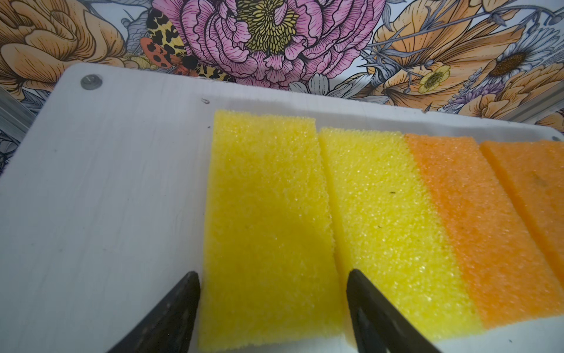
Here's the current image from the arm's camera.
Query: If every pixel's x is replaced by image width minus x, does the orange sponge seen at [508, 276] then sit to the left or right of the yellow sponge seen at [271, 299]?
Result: Left
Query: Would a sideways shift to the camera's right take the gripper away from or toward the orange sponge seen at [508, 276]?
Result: Toward
